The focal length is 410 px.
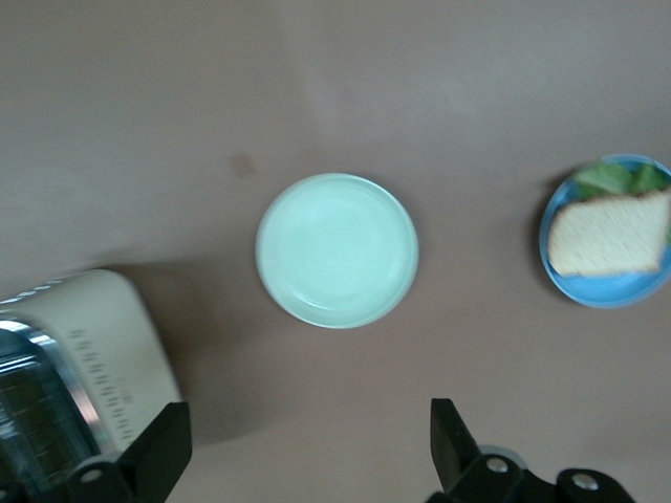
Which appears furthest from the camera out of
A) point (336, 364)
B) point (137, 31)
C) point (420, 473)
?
point (420, 473)

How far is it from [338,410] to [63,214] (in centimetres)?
45.4

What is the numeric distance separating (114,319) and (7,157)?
0.25 meters

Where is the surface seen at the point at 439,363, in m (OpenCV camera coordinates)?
(0.145, 0.155, 0.585)

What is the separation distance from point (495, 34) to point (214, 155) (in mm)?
375

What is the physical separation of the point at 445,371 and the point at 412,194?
0.26 meters

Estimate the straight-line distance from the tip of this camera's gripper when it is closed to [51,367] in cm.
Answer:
32.4

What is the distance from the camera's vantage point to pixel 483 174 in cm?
52.7

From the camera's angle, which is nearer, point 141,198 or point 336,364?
point 141,198

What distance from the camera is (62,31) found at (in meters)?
0.47

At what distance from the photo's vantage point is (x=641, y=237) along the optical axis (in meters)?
0.50

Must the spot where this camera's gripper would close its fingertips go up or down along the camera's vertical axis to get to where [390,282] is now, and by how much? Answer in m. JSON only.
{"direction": "up", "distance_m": 0.027}

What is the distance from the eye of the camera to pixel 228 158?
0.51 meters

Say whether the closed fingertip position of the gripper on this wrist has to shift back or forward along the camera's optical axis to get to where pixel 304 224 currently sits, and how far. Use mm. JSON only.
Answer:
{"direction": "forward", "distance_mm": 358}

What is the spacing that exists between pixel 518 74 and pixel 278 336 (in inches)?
18.13

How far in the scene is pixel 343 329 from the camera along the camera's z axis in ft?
1.86

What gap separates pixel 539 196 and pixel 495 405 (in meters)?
0.31

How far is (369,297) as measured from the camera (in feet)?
1.79

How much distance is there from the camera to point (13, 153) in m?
0.49

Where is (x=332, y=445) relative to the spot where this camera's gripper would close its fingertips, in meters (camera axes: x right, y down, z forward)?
(0.001, 0.223, 0.443)

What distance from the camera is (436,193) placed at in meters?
0.53

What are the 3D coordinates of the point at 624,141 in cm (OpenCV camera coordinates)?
(37.3, -14.9, 52.6)

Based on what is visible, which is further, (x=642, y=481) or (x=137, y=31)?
(x=642, y=481)

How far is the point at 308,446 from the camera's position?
1.988ft

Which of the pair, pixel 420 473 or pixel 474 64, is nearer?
pixel 474 64

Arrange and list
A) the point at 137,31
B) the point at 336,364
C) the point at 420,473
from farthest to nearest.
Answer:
1. the point at 420,473
2. the point at 336,364
3. the point at 137,31

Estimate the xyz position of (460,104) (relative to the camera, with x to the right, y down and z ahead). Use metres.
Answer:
(0.152, -0.190, 0.506)
